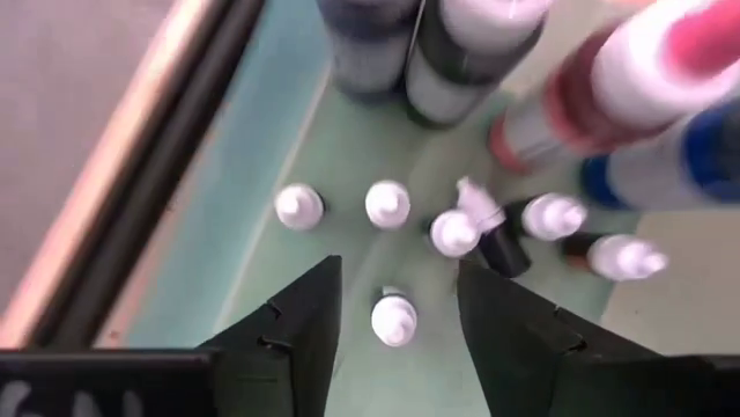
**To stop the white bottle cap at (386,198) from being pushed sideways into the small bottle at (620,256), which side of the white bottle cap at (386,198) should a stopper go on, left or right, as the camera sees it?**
right

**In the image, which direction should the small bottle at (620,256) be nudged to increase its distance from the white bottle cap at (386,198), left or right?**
right

